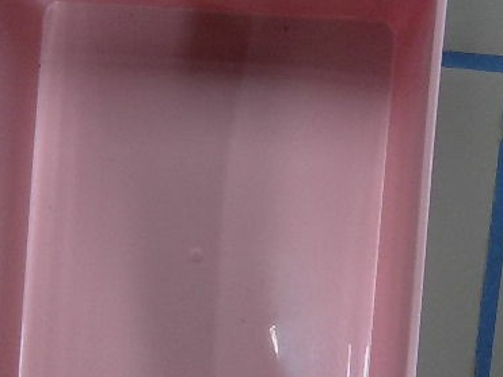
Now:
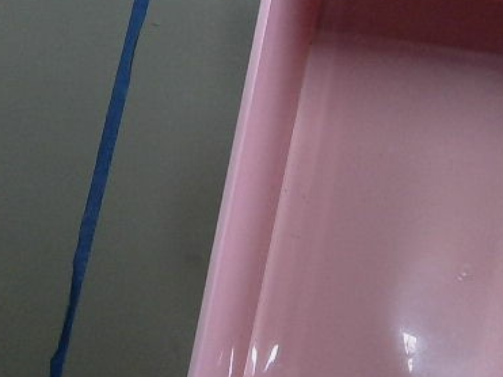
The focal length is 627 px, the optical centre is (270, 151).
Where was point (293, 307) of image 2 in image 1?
[54, 308]
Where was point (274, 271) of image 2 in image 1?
[33, 278]
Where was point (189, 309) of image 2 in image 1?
out of view
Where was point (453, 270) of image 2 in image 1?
[188, 254]
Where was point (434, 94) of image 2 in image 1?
[153, 99]
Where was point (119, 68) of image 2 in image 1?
out of view
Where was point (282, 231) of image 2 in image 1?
[36, 240]
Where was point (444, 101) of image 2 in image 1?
[161, 104]
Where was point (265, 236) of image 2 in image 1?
[11, 247]
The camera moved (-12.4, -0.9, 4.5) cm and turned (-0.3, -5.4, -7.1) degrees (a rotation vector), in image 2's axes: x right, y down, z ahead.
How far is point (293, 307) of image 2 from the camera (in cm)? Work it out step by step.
Match in image 1: (54, 308)
Lens distortion: small
Corrected for the turn = (54, 308) rotated by (0.3, 5.4, 7.1) degrees = (101, 277)
Shift in x = 101 - 293 = -192 px
Pixels from centre = 101 - 270 = -169 px
Depth = (focal length × move right - pixels from centre × move ahead) / shift = (627 × (-12.4) - (-169) × 4.5) / (-192) = (-7774.8 - (-760.5)) / (-192) = -7014.3 / (-192) = 36.5 cm
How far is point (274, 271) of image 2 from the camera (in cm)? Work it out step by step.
Match in image 1: (33, 278)
Lens distortion: small
Corrected for the turn = (33, 278) rotated by (0.3, 5.4, 7.1) degrees = (85, 245)
Shift in x = 85 - 274 = -189 px
Pixels from centre = 85 - 270 = -185 px
Depth = (focal length × move right - pixels from centre × move ahead) / shift = (627 × (-12.4) - (-185) × 4.5) / (-189) = (-7774.8 - (-832.5)) / (-189) = -6942.3 / (-189) = 36.7 cm
